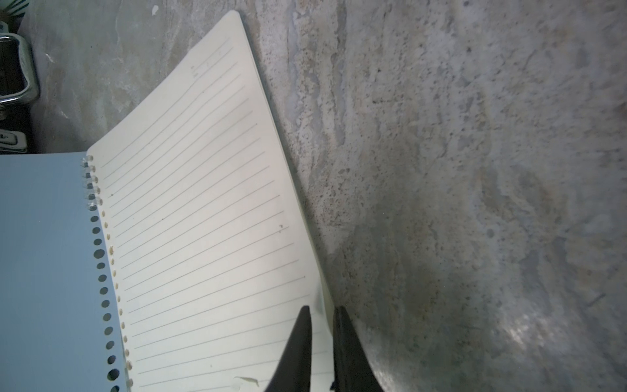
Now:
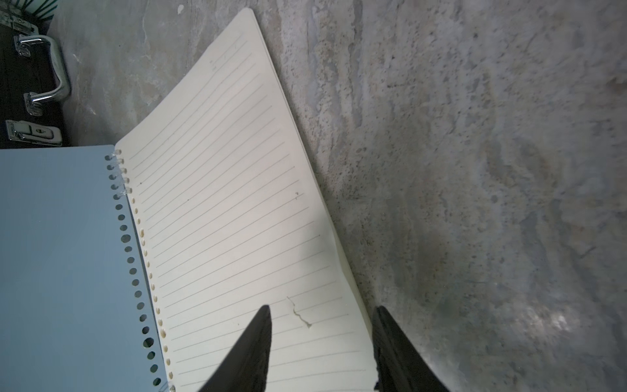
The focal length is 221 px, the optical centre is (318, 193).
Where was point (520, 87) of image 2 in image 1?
[518, 109]
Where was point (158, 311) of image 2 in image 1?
[125, 339]
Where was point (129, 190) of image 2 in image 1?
[99, 201]
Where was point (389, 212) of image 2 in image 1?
[374, 243]
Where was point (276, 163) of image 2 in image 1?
[253, 181]
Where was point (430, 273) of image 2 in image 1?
[419, 314]
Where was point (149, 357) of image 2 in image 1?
[112, 391]
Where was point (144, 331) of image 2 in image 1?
[110, 361]
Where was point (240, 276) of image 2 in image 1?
[212, 305]
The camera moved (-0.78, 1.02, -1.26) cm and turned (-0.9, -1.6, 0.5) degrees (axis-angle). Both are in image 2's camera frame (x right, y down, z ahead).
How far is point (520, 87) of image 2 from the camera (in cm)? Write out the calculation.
Same point in image 1: (518, 109)
Lens distortion: small, but non-square pixels can throw off triangulation
Depth by eye ≈ 9.2 cm
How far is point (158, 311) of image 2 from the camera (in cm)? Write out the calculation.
Same point in image 1: (125, 339)
Lens distortion: small, but non-square pixels can throw off triangulation
Depth by eye ≈ 19.4 cm
